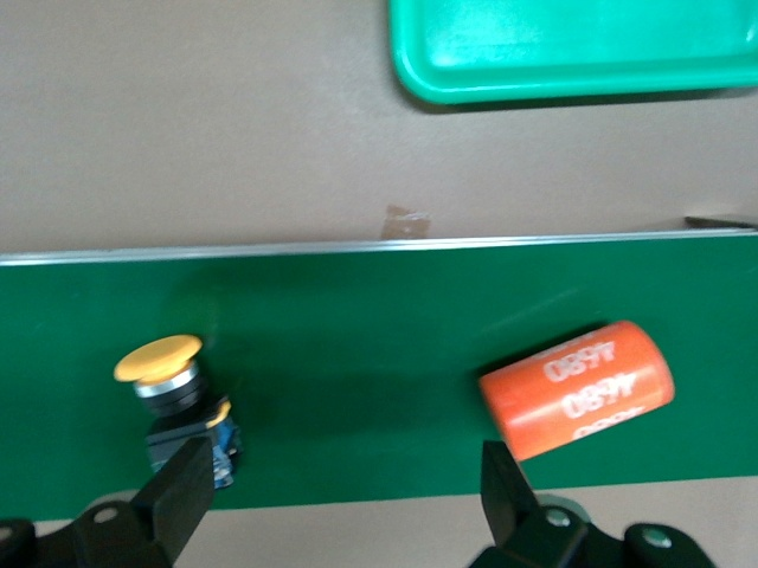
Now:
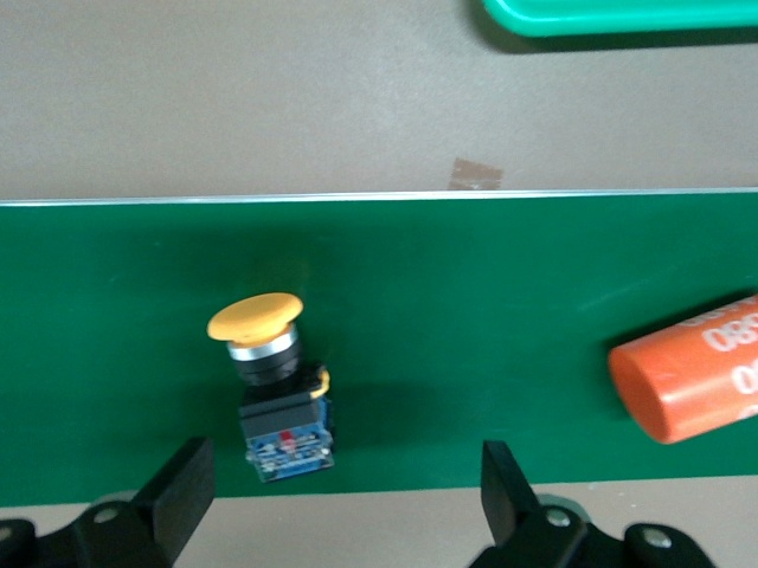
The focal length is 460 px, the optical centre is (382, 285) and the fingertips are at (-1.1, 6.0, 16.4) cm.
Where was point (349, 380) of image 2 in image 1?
[255, 408]
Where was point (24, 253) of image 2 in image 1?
out of view
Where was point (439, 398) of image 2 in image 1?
[334, 422]
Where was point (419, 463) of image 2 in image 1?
[314, 480]
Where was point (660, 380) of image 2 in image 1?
[505, 407]
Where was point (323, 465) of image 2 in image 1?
[223, 484]
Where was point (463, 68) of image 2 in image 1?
[390, 127]
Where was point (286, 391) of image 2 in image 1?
[187, 420]
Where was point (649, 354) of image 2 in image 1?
[500, 384]
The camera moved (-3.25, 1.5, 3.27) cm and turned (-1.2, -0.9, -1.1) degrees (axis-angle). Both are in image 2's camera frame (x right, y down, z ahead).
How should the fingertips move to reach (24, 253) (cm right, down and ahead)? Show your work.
Match in image 1: out of view, so can't triangulate
Estimated depth ≈ 19.6 cm
Right of the camera ≈ -15.5 cm
Down from the camera ≈ -1.4 cm
Offset = (right, down, depth) - fingertips = (-15.5, -1.4, 19.6) - (-1.1, 6.0, 16.4) = (-14.4, -7.4, 3.2) cm
Would the fingertips close on that exact spot? no
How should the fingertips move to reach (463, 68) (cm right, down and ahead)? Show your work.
Match in image 1: (390, 127)
Lens distortion: small
Without the rotation = (390, 127) rotated by (1.2, 0.9, 1.1) degrees = (400, 116)
Parallax in x = 400 - 463 = -63 px
Pixels from centre = 400 - 382 = 18 px
Depth = (focal length * move right - pixels from centre * move ahead) / parallax = (460 * (-3.25) - 18 * 3.27) / (-63) = (-1495 - 58.86) / (-63) = -1553.86 / (-63) = 24.7 cm
Right of the camera ≈ 4.4 cm
Down from the camera ≈ -11.9 cm
Offset = (right, down, depth) - fingertips = (4.4, -11.9, 24.7) - (-1.1, 6.0, 16.4) = (5.5, -17.9, 8.3) cm
Would the fingertips close on that exact spot? no
